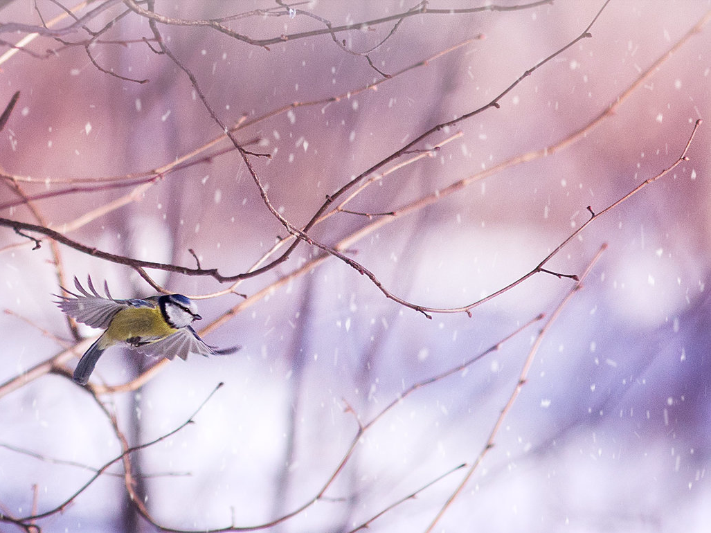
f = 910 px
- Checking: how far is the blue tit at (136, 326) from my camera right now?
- 76.5 cm
